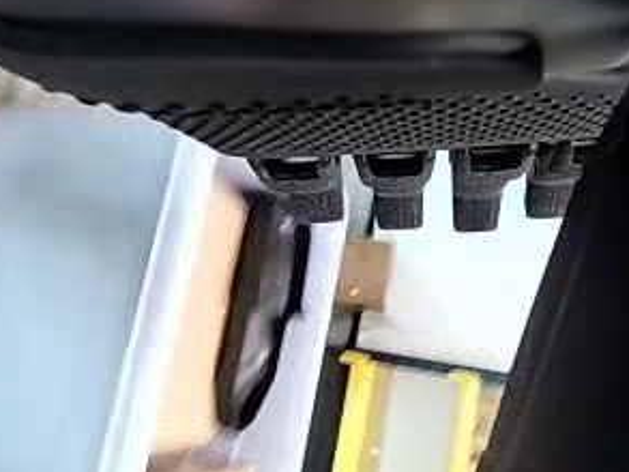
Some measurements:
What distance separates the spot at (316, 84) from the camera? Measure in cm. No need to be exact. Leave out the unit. 7
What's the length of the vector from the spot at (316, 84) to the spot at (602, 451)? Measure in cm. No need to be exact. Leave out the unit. 5
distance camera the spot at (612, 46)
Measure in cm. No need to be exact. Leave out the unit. 6
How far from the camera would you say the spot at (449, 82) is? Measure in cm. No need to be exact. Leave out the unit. 6
